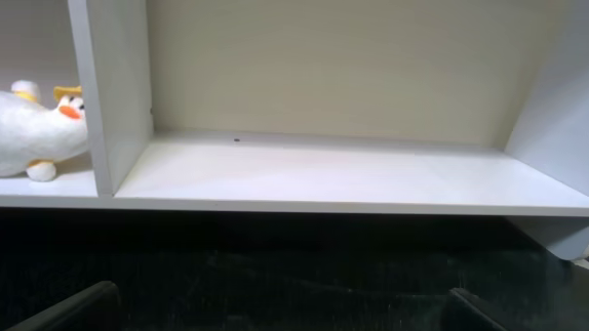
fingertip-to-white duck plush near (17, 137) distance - 30.3 cm
